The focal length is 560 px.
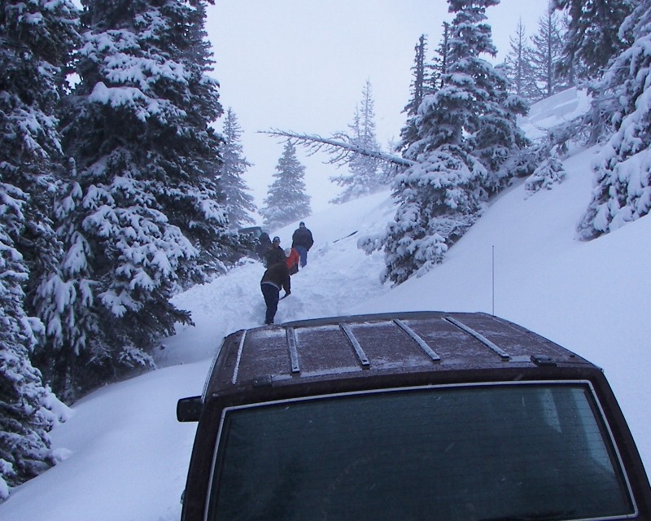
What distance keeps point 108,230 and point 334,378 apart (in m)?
9.47

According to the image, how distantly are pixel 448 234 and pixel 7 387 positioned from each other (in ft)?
37.7

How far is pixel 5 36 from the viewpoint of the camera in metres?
8.34

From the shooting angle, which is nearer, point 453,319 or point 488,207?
point 453,319

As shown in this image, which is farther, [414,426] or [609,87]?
[609,87]

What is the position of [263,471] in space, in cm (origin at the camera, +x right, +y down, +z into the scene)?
(-22, 74, 197)

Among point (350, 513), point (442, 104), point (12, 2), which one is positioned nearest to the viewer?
point (350, 513)

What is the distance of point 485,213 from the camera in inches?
659

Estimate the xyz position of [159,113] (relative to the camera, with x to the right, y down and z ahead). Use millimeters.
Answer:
(-3229, -2864, 10961)

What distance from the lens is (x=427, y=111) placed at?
15844 mm

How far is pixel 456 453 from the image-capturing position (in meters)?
2.04

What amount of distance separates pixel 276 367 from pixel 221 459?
43 cm

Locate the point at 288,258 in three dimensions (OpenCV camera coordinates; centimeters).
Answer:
(-129, -7, 1959)

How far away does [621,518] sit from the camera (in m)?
2.01

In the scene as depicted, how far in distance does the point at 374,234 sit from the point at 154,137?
7341 mm

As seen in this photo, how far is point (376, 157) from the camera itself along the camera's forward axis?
17.9 m

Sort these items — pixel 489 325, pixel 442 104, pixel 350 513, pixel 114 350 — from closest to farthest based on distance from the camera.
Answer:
1. pixel 350 513
2. pixel 489 325
3. pixel 114 350
4. pixel 442 104

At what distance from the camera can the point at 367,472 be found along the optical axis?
1.98 meters

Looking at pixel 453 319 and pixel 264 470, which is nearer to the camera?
pixel 264 470

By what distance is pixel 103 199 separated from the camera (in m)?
11.1

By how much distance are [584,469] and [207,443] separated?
4.58ft

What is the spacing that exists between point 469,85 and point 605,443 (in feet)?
50.5

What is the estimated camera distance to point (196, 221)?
1223 centimetres
